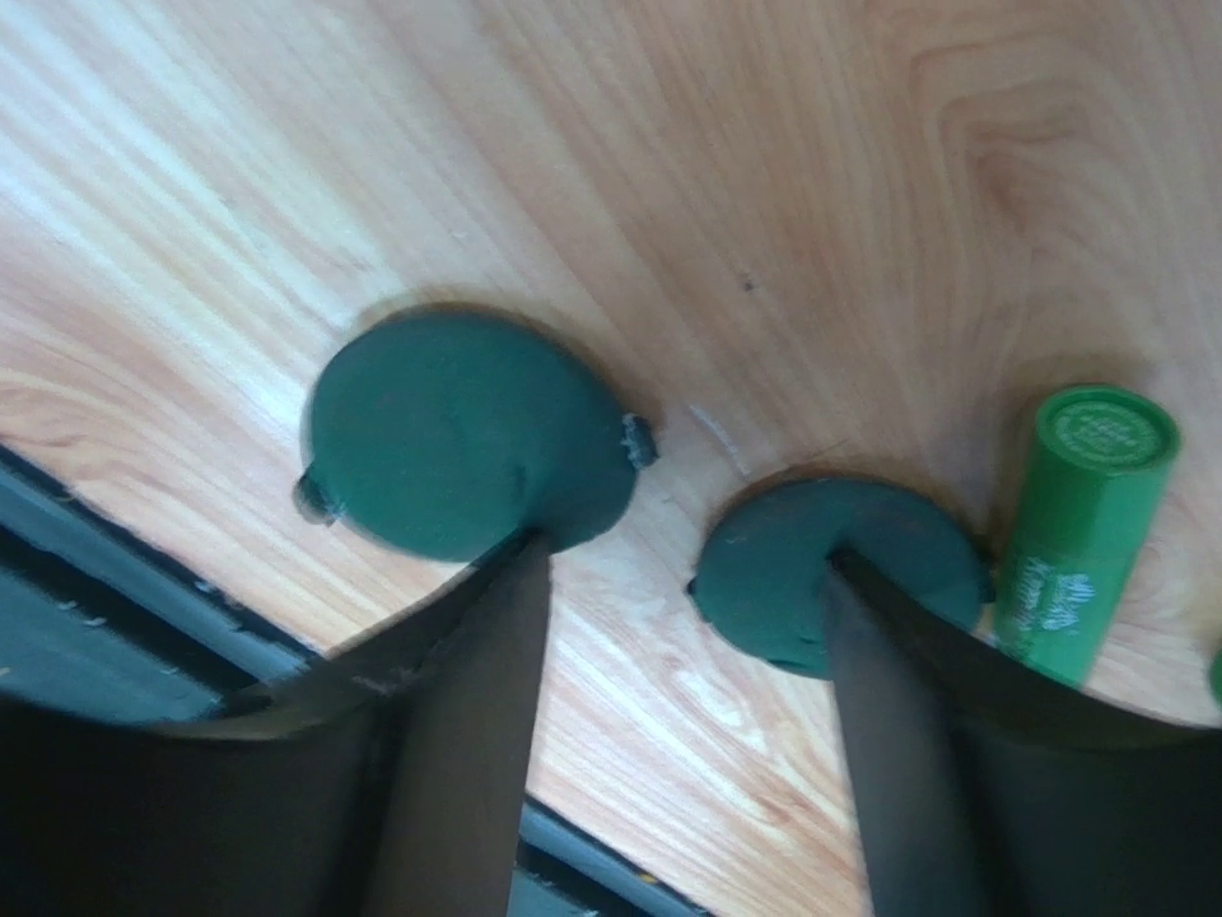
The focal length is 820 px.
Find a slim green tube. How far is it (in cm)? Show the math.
Pixel: (1108, 437)
Edges: (1019, 508), (1138, 552)
Apparent size = sqrt((1138 - 1019)^2 + (552 - 508)^2) = 127 px
Real size: about 1.7 cm
Depth = focal length * real size / apparent size = 820 * 1.7 / 127 = 11.0 cm
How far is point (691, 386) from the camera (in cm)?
12.6
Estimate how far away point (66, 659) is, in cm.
19.8
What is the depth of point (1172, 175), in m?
0.10
